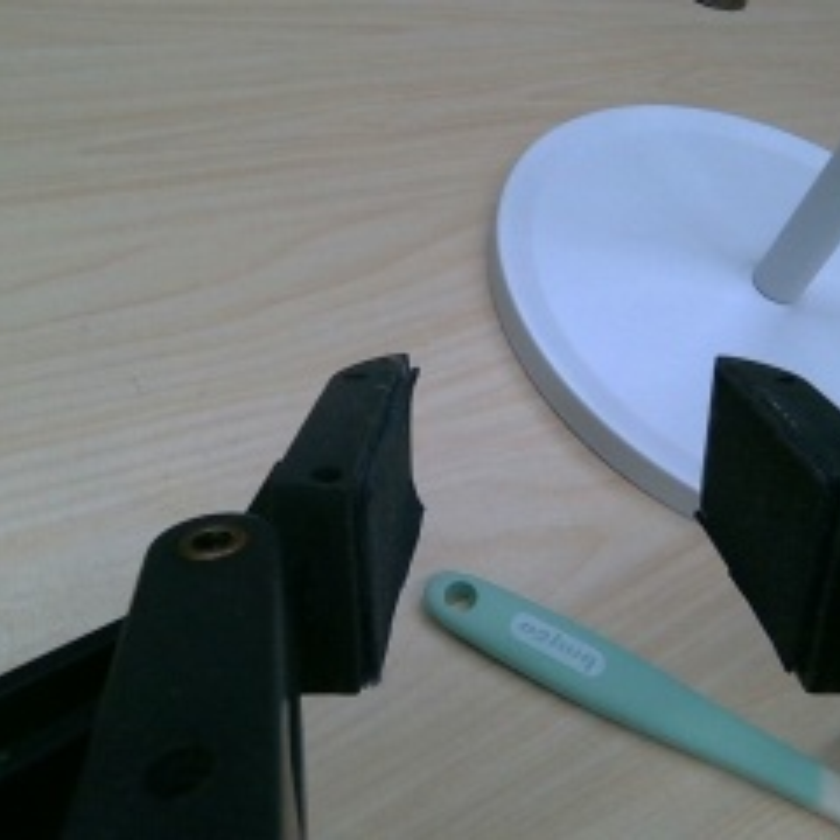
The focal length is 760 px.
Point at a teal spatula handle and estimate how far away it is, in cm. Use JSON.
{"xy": [544, 645], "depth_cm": 18.2}
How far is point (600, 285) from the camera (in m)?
0.255
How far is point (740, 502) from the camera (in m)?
0.099
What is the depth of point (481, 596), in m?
0.185
